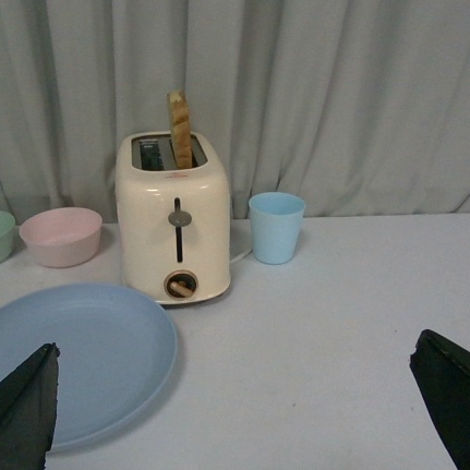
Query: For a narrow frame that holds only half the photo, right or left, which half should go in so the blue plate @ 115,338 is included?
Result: Left.
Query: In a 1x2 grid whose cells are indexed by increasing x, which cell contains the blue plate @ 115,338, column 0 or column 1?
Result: Column 0.
